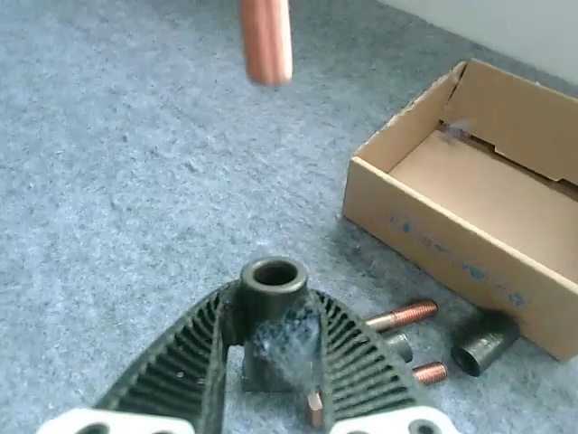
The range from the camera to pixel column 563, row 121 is 0.280 metres.
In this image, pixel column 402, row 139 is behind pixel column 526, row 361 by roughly 0.072 metres.
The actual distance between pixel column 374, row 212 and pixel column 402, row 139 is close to 0.072 metres.
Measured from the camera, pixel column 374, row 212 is 0.247 metres away.
